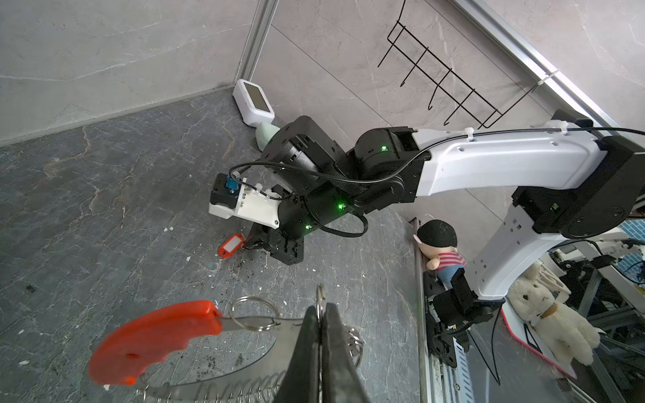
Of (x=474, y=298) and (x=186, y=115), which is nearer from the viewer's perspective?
(x=474, y=298)

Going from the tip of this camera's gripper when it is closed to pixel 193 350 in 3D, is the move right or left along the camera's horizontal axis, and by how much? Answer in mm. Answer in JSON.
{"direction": "left", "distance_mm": 152}

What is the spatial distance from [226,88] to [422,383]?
0.79m

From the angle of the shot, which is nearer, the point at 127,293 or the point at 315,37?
the point at 127,293

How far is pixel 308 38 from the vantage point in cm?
63.2

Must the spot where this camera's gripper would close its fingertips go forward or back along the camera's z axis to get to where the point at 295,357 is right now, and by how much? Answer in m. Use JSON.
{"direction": "back", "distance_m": 0.027}

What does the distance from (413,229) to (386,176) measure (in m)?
0.56

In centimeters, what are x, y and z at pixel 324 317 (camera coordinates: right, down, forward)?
(0.1, 4.4, 8.3)

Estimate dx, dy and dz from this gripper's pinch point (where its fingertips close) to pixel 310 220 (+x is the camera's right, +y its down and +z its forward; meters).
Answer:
(-0.014, -0.015, 0.202)

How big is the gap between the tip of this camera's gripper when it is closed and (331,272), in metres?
0.37

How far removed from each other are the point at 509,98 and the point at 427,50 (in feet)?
0.75

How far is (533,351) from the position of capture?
668 mm

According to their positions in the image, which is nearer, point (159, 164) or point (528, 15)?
point (159, 164)

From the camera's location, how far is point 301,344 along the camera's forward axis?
0.07 meters

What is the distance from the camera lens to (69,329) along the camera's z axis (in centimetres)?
22.8

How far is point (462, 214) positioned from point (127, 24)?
0.91 metres

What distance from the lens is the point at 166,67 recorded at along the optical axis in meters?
0.46

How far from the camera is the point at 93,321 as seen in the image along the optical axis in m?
0.24

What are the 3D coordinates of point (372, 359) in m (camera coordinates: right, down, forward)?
(0.085, 0.269, 0.385)

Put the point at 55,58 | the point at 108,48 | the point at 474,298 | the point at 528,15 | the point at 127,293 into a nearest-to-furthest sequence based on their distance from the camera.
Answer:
the point at 127,293 → the point at 55,58 → the point at 108,48 → the point at 474,298 → the point at 528,15

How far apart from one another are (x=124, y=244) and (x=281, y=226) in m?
0.20

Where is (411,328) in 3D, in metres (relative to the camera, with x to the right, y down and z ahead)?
(0.186, 0.270, 0.472)

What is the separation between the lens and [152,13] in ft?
1.24

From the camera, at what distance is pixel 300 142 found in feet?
0.76

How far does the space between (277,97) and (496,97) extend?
0.61 metres

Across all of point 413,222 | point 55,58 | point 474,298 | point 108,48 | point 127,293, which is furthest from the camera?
point 413,222

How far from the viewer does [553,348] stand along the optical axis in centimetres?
71.2
